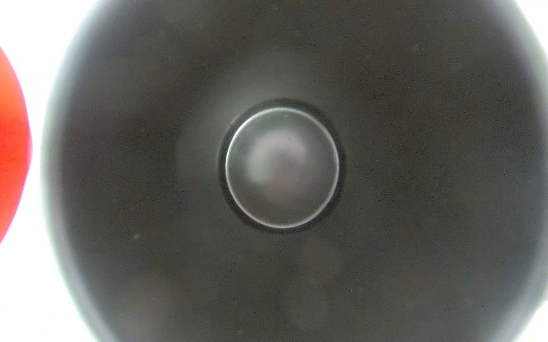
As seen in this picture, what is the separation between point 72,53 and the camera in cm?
4.5

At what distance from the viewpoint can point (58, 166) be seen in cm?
4.5

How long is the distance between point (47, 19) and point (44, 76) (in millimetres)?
19

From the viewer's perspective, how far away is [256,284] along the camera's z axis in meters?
0.073

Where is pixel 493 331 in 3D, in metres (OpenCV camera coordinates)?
(0.058, 0.038, 0.049)

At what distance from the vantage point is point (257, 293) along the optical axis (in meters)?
0.071

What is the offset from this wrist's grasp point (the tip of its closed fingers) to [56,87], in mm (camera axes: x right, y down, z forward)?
(-48, -70, -50)

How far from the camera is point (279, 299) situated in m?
0.072

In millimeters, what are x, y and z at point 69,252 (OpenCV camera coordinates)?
(-45, 16, 43)

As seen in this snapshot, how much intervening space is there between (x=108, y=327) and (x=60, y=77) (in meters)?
0.054

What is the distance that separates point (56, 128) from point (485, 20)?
0.111m

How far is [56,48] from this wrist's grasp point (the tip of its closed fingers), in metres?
0.108

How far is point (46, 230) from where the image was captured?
43mm

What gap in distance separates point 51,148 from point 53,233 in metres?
0.018

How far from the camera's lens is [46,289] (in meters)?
0.068

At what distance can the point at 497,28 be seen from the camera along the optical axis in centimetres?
5.2

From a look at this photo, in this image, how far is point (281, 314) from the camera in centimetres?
6.7

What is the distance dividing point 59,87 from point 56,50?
0.014 m

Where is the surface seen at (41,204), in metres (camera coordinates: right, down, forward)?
(-0.051, 0.006, 0.042)
